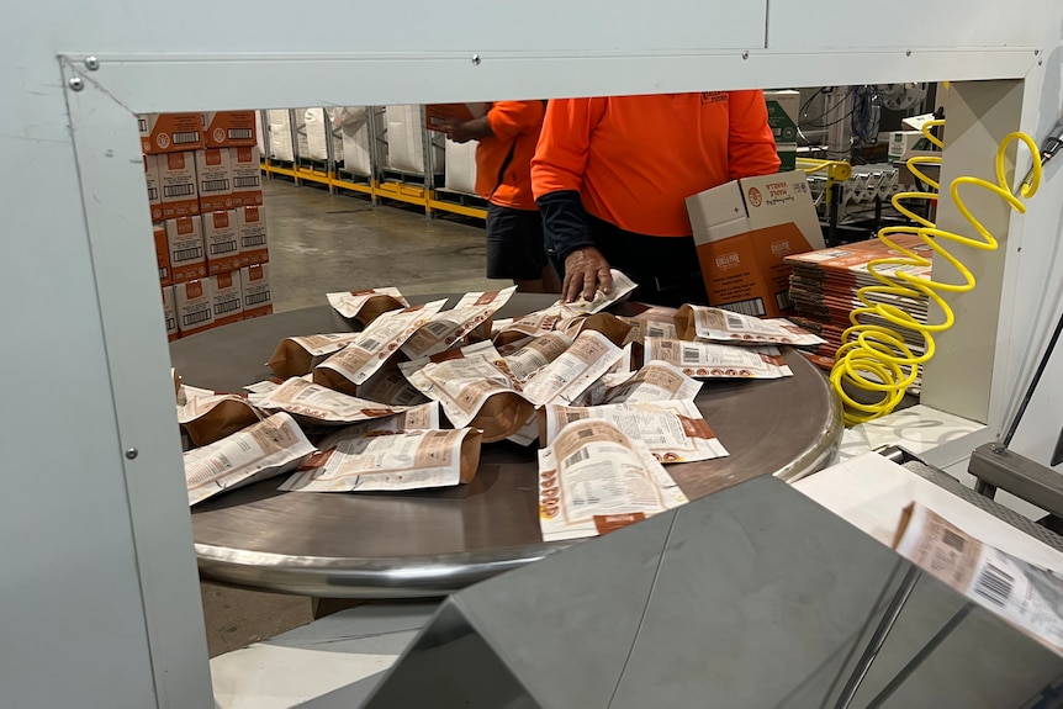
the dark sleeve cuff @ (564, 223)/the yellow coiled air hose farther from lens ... The dark sleeve cuff
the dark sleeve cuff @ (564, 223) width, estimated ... 0.3 feet
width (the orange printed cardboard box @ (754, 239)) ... 0.9 feet
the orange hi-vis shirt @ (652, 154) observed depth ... 8.5 feet
